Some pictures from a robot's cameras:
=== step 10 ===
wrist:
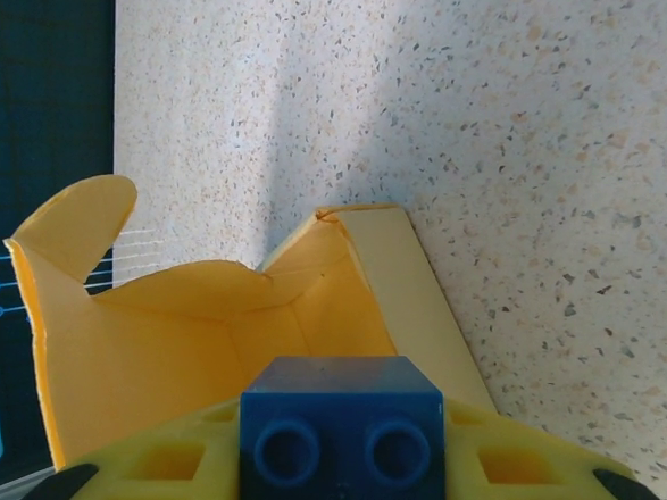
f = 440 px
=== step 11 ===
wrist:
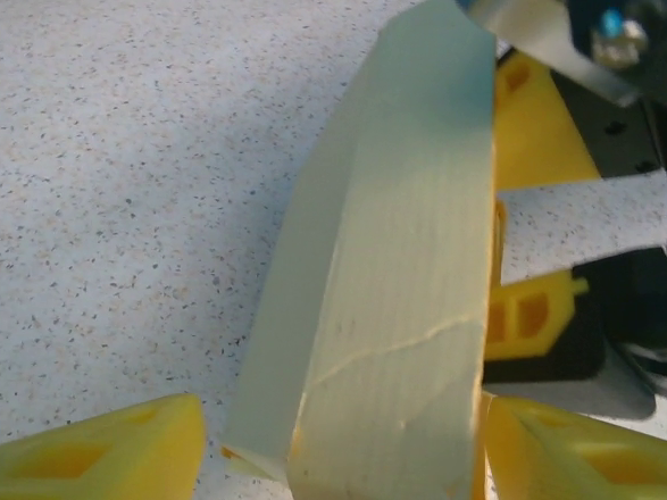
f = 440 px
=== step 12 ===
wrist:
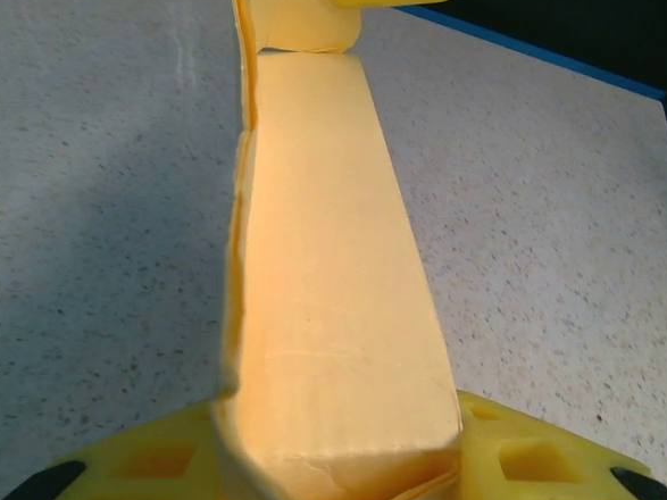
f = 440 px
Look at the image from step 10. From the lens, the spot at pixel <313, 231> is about sixteen centimetres away.
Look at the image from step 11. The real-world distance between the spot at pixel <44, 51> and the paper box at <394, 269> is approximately thirty-eight centimetres.
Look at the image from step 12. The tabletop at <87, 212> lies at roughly twenty-six centimetres from the camera.
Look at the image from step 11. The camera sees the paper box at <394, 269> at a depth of ten centimetres.
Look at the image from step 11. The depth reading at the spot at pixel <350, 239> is eleven centimetres.
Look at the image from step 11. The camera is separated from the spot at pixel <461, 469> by eight centimetres.
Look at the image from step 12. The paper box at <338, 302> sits eight centimetres from the camera.
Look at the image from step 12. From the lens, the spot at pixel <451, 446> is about seven centimetres away.
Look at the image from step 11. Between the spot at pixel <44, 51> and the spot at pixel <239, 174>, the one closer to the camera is the spot at pixel <239, 174>.
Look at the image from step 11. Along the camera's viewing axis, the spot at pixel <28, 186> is twenty-nine centimetres out.
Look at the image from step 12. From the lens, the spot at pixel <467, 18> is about sixty centimetres away.
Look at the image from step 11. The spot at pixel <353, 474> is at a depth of nine centimetres.
